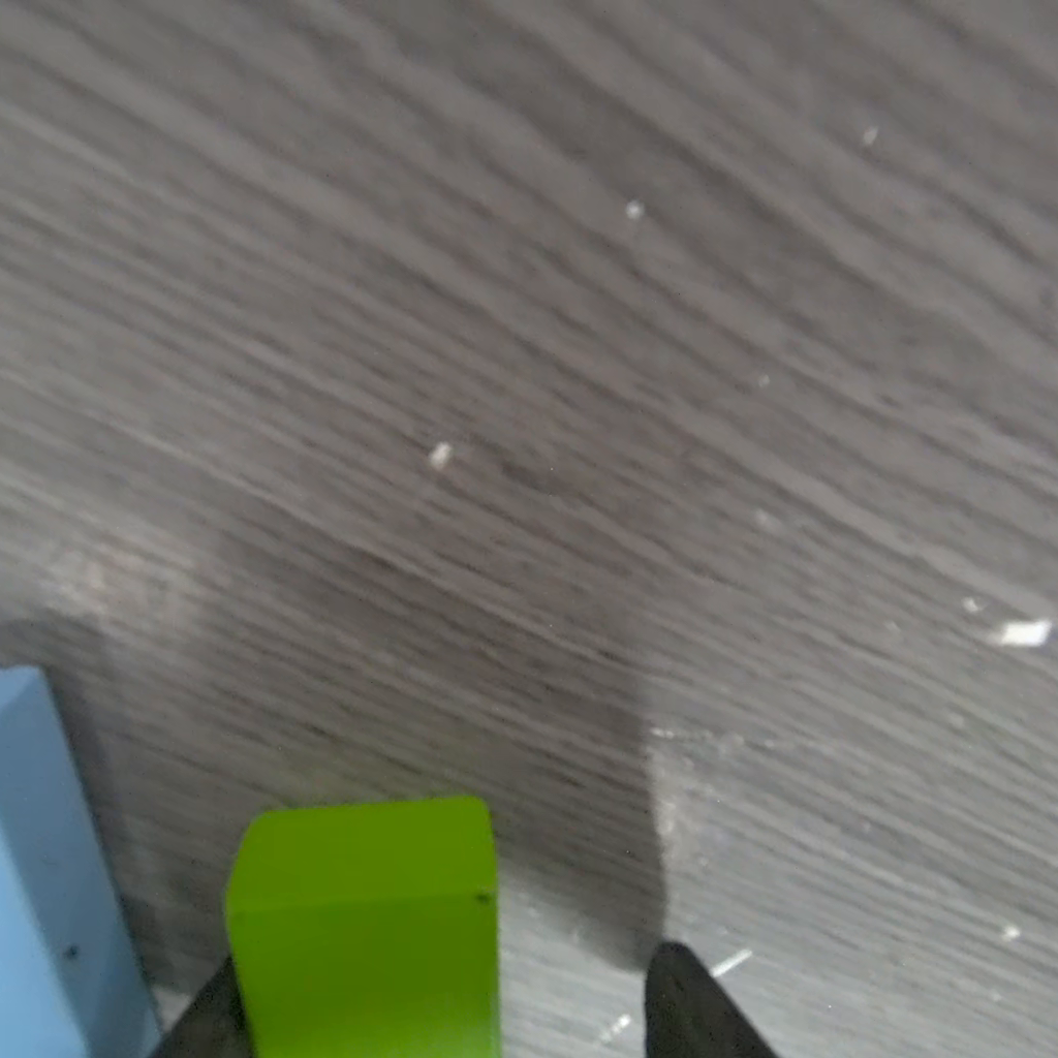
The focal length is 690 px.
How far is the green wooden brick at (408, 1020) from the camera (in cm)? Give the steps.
True size ~ 2.8 cm
Edges: (250, 1025), (498, 1018)
Size in the image = sqrt((498 - 250)**2 + (1025 - 1018)**2) = 248 px
Distance = focal length * true size / size in the image = 690 * 2.8 / 248 = 7.8 cm
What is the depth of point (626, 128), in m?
0.062
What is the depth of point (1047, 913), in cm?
9.9
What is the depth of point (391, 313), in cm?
6.6
